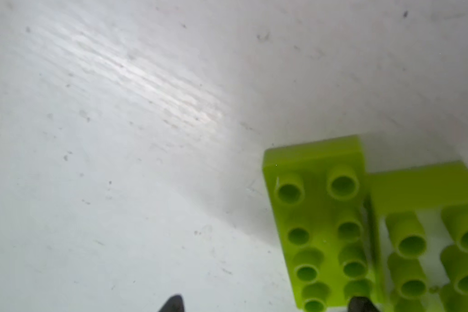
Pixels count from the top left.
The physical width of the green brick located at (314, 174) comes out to 2.9 centimeters.
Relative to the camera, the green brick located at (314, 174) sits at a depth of 9.7 centimeters.
